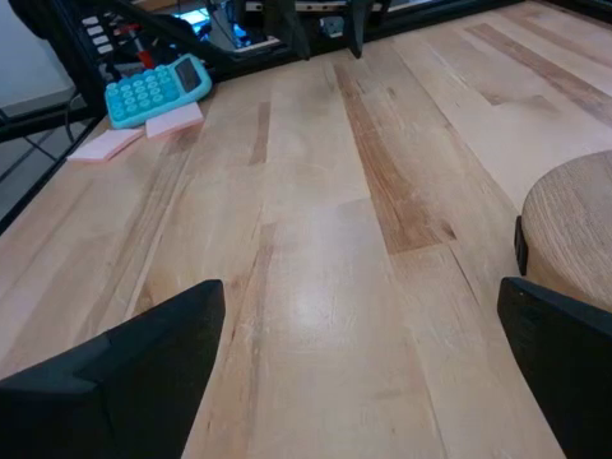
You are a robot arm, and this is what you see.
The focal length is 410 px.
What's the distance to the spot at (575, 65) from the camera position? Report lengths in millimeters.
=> Approximately 425 mm.
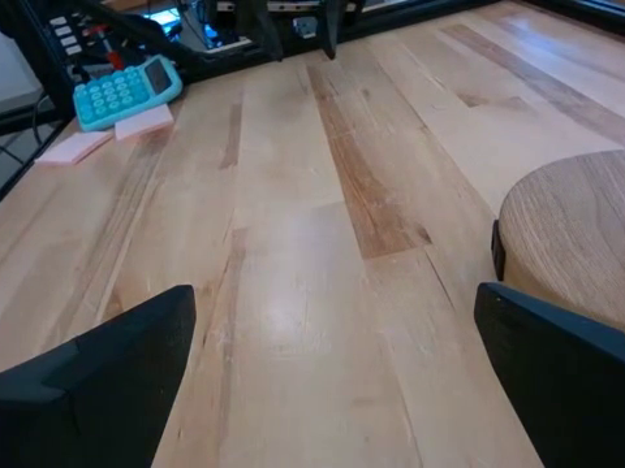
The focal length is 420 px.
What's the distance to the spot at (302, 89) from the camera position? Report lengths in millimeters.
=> Approximately 563 mm.
